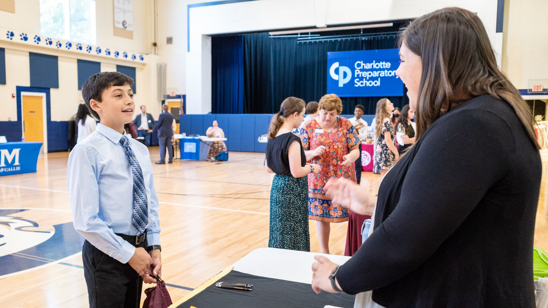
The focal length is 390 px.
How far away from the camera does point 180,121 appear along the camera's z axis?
16531 millimetres

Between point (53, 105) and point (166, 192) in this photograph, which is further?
point (53, 105)

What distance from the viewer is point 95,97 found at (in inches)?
71.6

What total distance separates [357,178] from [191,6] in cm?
1233

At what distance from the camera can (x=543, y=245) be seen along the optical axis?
13.2 ft

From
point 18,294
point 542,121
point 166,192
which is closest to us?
point 18,294

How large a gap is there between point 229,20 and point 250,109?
4380 millimetres

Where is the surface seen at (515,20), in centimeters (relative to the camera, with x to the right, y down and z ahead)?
(757, -420, 1229)

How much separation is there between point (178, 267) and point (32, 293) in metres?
1.13

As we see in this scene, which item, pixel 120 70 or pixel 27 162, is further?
pixel 120 70

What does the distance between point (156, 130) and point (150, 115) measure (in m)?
2.42

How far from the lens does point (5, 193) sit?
6703 mm

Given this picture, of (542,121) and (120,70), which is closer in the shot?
(542,121)

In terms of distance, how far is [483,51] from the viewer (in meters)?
0.87

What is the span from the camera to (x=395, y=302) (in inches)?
35.2

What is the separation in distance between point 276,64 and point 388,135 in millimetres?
12524

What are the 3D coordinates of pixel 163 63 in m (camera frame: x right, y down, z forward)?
(-4.91, -4.04, 17.42)

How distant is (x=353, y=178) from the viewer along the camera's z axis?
3787 mm

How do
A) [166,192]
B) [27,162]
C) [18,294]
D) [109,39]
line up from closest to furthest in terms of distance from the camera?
[18,294], [166,192], [27,162], [109,39]

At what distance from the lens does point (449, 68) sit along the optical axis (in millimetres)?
864

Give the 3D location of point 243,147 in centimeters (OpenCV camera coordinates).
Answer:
(-125, -28, 1580)

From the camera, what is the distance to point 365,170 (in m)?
10.0

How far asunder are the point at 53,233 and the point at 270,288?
383 centimetres
